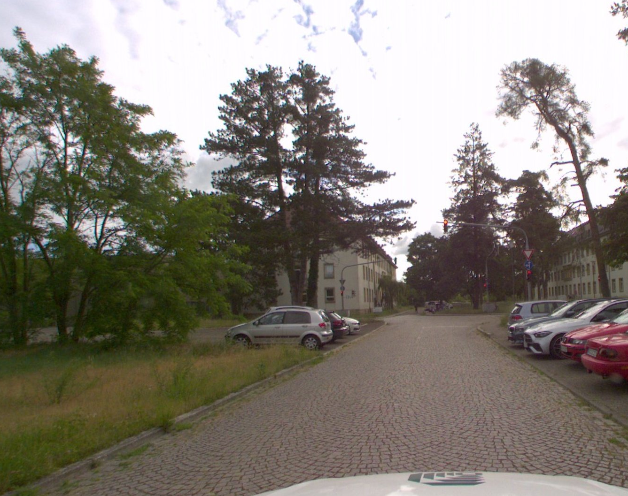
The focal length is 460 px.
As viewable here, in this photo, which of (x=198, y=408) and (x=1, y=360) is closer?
(x=198, y=408)

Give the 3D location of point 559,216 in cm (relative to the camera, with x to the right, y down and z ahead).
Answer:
(1824, -261, 3112)

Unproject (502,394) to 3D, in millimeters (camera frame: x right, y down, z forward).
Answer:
(2977, 2287, 6605)

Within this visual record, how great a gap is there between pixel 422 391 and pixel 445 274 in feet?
209

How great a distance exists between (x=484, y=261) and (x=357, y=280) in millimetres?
19066

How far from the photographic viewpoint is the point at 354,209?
35.1 meters

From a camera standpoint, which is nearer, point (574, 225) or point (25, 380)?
point (25, 380)

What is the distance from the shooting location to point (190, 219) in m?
15.7

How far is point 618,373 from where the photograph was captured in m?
6.08

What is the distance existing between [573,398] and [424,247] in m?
68.1

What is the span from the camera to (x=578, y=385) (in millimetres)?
6843

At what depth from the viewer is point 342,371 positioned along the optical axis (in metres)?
10.5

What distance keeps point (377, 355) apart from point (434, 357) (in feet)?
6.45

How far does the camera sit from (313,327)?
657 inches

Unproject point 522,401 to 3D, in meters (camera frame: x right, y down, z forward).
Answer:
(3.05, 2.23, 6.06)

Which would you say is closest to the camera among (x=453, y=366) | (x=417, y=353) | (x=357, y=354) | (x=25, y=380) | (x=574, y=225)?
(x=453, y=366)

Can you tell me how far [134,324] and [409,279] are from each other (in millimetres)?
59697

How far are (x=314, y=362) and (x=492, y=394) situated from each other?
7299 millimetres

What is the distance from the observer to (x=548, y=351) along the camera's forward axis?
407 inches

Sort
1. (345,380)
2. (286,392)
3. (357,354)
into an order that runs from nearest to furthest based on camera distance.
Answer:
(286,392), (345,380), (357,354)

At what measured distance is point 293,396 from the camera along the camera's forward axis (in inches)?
312

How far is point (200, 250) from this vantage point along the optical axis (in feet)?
66.5
